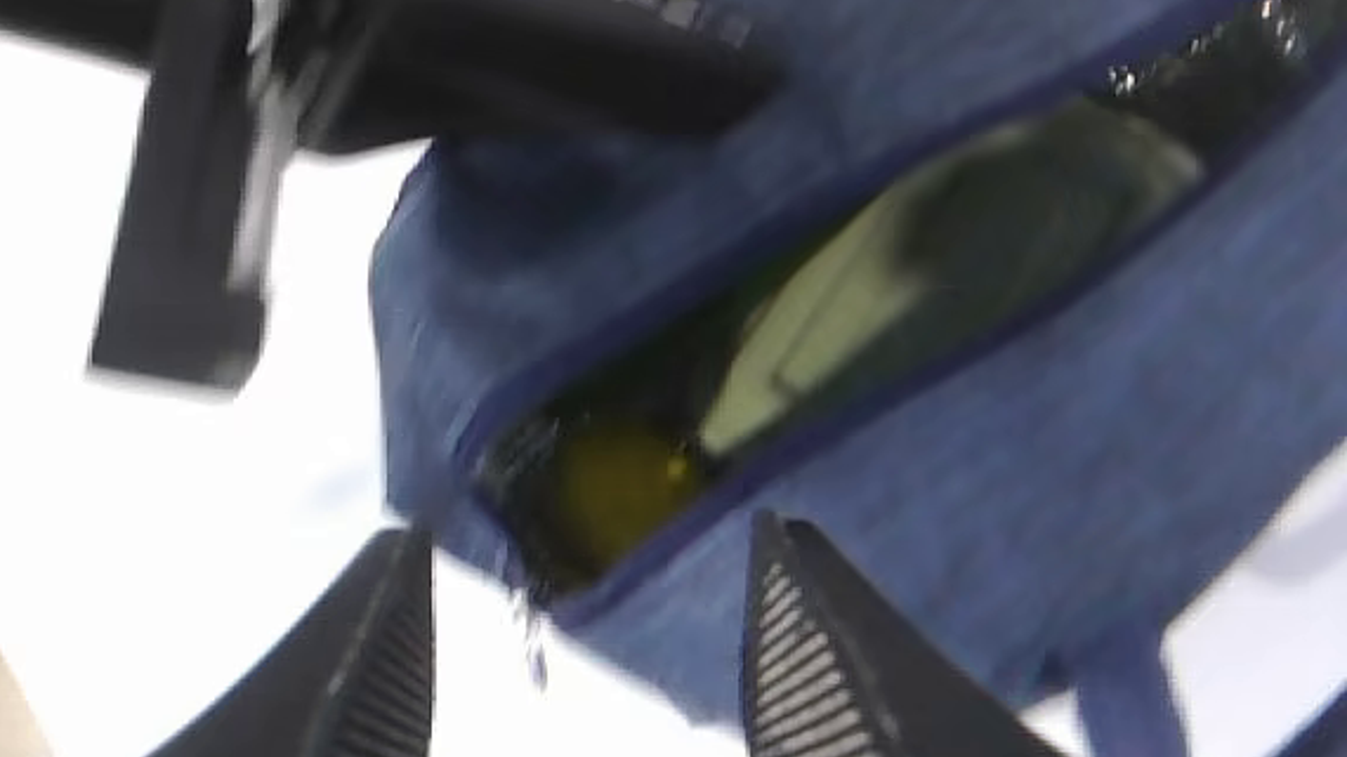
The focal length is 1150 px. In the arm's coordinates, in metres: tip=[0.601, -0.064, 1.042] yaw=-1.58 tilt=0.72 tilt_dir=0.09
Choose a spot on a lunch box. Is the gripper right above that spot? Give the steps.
Lunch box: at (829, 314)
Going straight down, the gripper lands at: (645, 661)
Offset right in the picture ≈ 0.036 m
Offset up in the picture ≈ 0.048 m
Picture right, in the arm's axes = (cos(yaw), sin(yaw)) = (cos(-1.58), sin(-1.58)) = (-0.009, -1.000)
Picture up, in the arm's axes = (-sin(yaw), cos(yaw)) = (1.000, -0.009)
Move = offset right · picture right + offset up · picture up = 0.036 · (-0.009, -1.000) + 0.048 · (1.000, -0.009) = (0.048, -0.036) m
Target = tip + move = (0.601, -0.064) + (0.048, -0.036) = (0.649, -0.100) m
Length of the move = √(0.048² + (-0.036)²) = 0.060 m
Lined up (within 0.02 m)? 0.060 ≥ 0.02, so no
